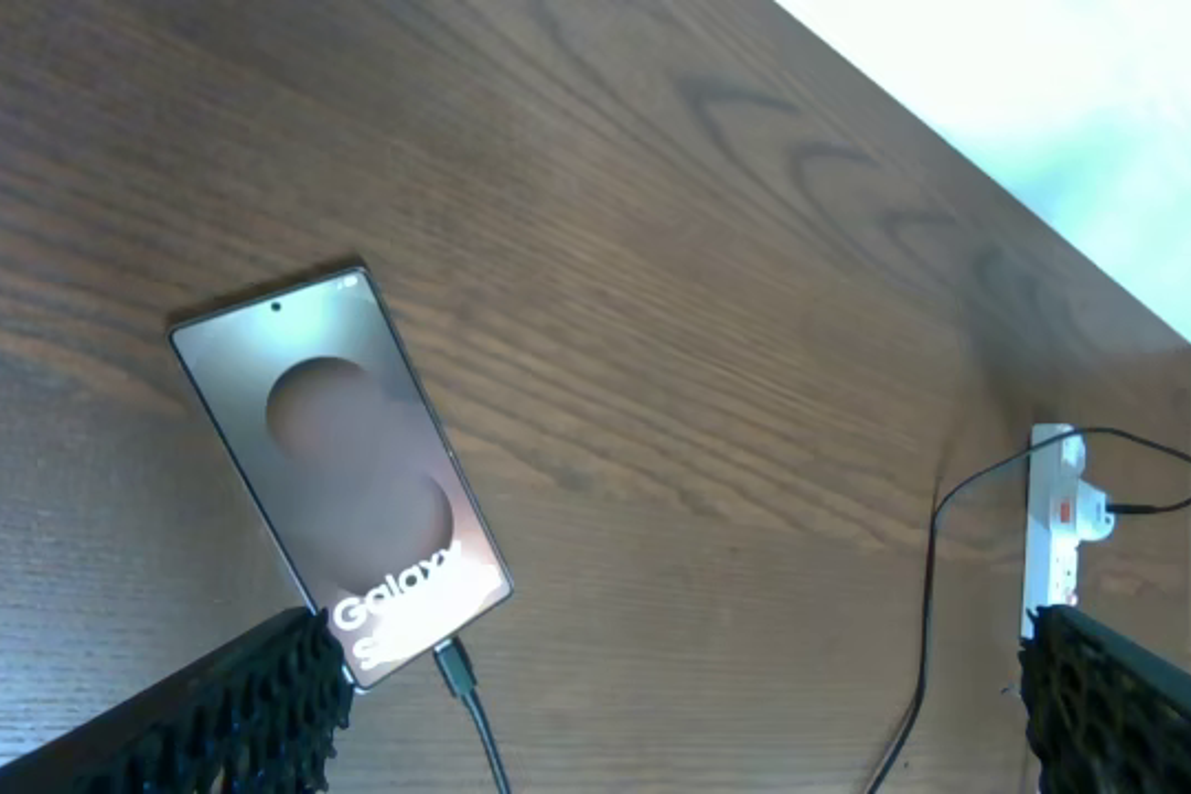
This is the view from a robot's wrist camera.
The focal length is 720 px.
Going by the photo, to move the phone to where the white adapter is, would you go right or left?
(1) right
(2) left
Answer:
1
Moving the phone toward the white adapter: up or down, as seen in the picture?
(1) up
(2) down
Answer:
2
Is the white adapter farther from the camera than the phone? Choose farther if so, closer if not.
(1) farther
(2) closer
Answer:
1
